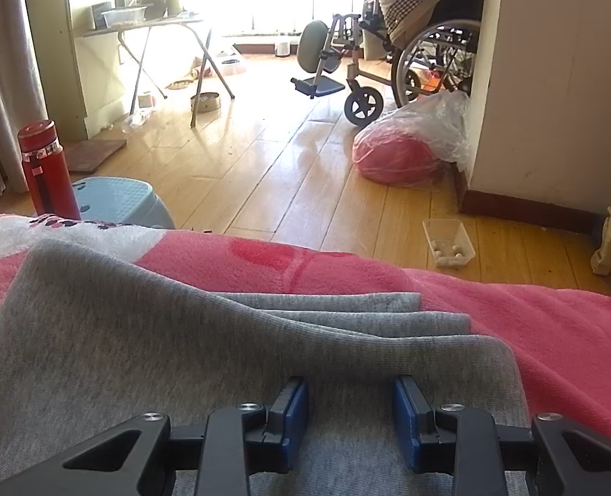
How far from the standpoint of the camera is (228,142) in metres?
1.662

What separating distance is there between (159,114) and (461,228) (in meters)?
1.501

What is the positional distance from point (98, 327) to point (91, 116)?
6.113ft

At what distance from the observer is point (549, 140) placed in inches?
40.17

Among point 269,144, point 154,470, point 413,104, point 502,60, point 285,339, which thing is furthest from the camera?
point 269,144

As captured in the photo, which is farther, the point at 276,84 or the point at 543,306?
the point at 276,84

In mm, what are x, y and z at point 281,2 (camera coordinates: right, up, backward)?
(-191, 1561, -2527)

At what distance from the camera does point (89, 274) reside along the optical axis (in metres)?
0.191

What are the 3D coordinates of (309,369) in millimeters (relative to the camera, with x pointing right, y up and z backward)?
(1, -42, -150)

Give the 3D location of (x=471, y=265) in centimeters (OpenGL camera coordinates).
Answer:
(40.0, -3.8, -102.6)

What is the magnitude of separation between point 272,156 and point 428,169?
548mm

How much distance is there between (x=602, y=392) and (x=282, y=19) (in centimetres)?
288.2

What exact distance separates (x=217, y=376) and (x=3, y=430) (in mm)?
103

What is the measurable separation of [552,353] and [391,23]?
1318mm

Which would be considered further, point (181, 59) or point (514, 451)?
point (181, 59)

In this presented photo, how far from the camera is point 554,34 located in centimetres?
86.0

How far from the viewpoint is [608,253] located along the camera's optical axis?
35.66 inches

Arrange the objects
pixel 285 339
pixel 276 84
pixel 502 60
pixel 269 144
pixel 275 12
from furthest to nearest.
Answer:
1. pixel 275 12
2. pixel 276 84
3. pixel 269 144
4. pixel 502 60
5. pixel 285 339

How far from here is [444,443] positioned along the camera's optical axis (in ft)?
0.296

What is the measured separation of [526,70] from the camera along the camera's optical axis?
3.092ft

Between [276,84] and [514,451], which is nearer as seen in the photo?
[514,451]

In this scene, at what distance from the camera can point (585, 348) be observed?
201mm

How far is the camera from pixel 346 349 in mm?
149
